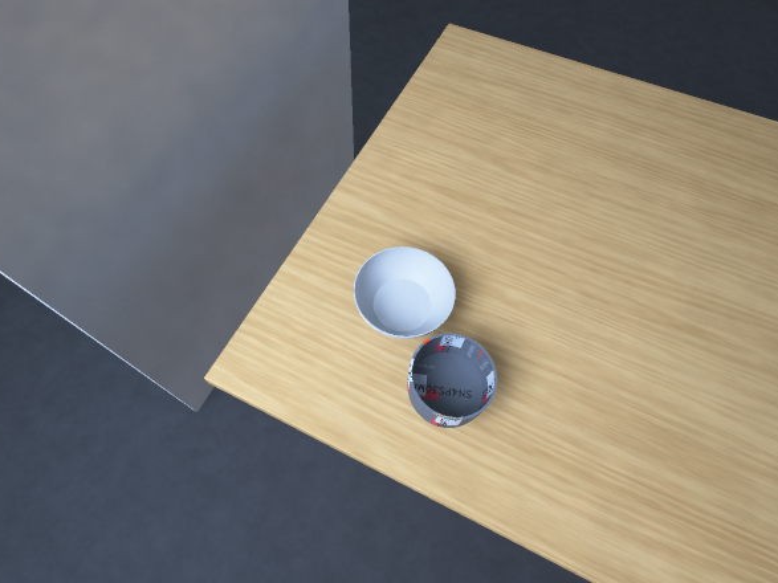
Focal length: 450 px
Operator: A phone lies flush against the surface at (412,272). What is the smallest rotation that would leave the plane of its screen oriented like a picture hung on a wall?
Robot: about 40 degrees
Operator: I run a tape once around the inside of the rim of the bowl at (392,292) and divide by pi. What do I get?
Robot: about 152 millimetres
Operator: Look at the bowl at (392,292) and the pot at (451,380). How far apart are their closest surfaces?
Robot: about 10 millimetres
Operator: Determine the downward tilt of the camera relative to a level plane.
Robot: about 63 degrees
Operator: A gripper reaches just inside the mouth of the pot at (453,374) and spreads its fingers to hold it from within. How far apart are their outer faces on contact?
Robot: about 113 millimetres
